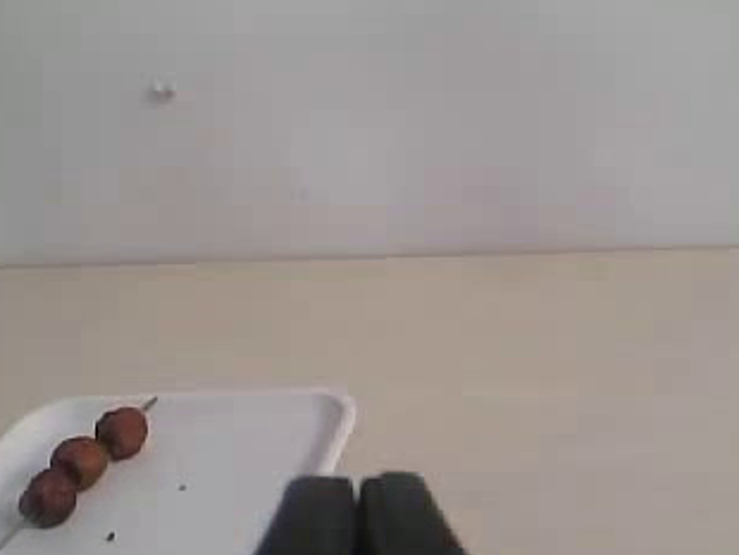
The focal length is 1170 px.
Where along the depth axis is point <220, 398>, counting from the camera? The range from the camera to point <220, 398> is 23.9 inches.
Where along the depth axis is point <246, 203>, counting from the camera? The range from the camera to point <246, 203> is 31.0 inches.
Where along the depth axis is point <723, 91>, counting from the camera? The range from the camera to point <723, 91> is 25.4 inches.
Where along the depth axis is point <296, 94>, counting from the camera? The range from the camera to point <296, 94> is 28.8 inches.
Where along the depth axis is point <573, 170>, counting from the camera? The range from the camera to point <573, 170> is 27.5 inches.
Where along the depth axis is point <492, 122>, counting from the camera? The range from the camera to point <492, 122> is 27.6 inches.
